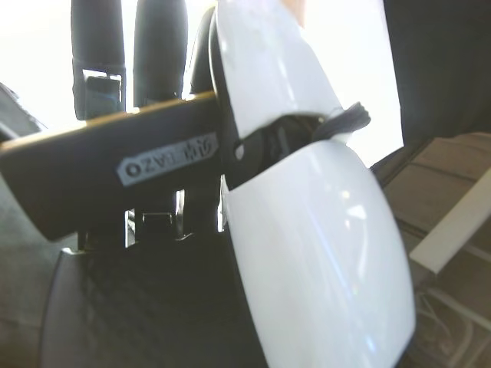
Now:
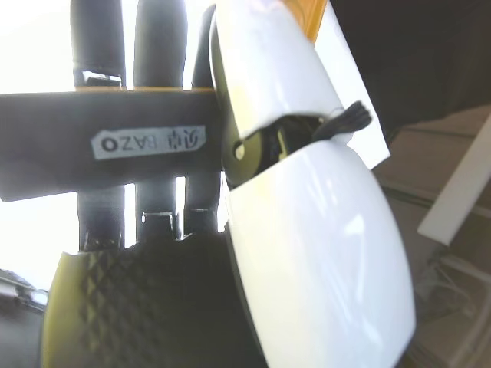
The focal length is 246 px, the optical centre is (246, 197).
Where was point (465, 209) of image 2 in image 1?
[457, 243]
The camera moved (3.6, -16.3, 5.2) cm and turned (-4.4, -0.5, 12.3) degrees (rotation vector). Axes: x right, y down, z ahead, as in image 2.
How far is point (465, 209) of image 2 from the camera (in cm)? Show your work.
In image 1: (457, 243)
Lens distortion: too large to triangulate
Depth ≈ 121.8 cm
